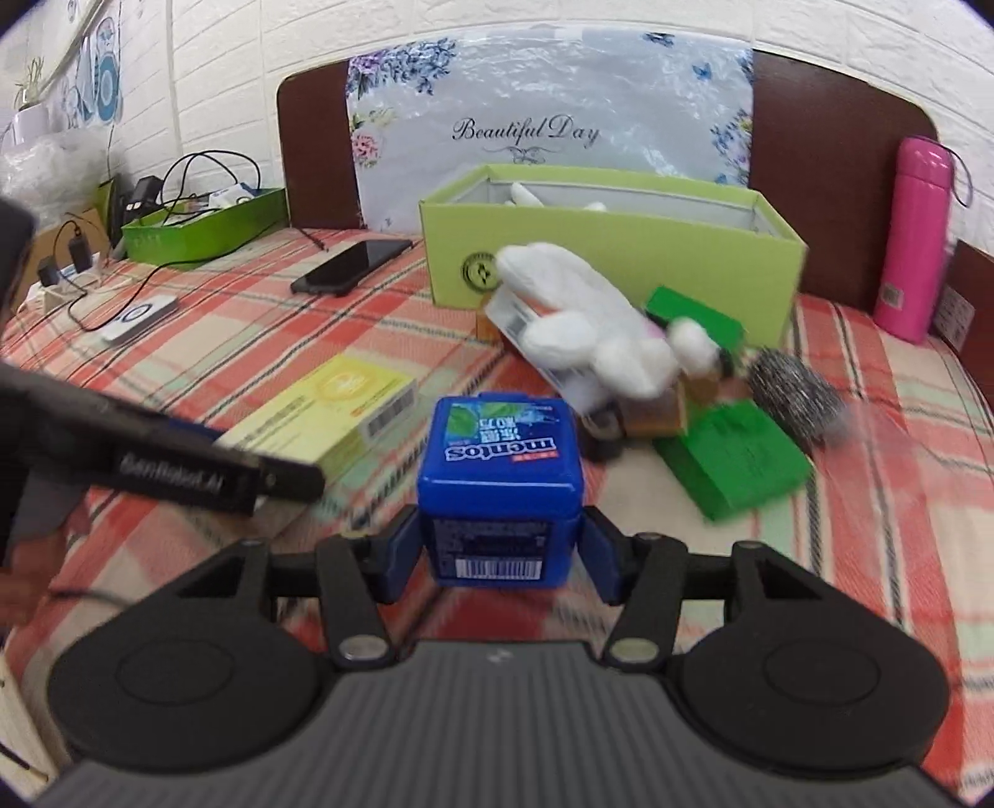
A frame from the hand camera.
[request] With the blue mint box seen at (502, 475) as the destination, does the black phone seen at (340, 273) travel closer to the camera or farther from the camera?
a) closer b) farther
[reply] a
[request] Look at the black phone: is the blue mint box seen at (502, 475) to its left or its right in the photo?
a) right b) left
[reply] a
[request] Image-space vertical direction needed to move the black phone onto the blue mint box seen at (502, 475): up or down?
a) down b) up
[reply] a
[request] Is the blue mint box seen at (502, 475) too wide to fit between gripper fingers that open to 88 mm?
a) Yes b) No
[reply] b
